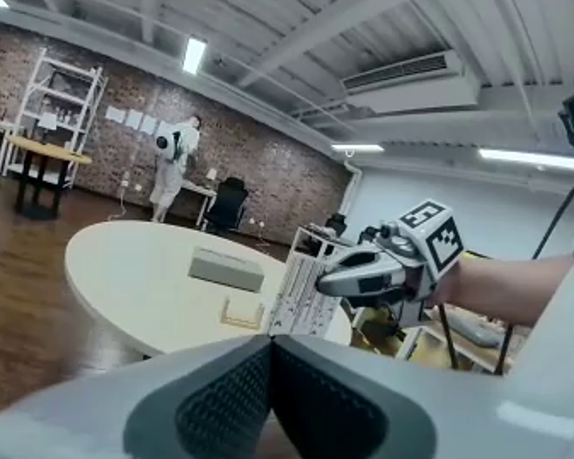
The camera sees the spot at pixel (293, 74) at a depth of 336.7cm.
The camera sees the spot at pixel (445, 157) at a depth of 390.8cm.
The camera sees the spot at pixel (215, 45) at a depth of 309.4cm.
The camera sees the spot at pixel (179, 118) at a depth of 389.2cm.
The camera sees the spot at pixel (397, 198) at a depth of 495.4cm.
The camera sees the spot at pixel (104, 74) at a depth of 312.0cm.
